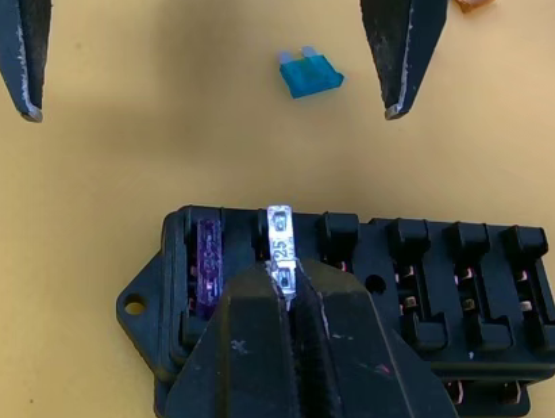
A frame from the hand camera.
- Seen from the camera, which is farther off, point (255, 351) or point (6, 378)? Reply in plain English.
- Point (6, 378) is the farther one.
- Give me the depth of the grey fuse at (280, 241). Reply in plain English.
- Estimated at 109 millimeters.
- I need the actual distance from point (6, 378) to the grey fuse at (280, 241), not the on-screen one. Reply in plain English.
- Straight line: 75 millimeters.
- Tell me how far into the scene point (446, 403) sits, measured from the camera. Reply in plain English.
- About 64 millimeters from the camera.
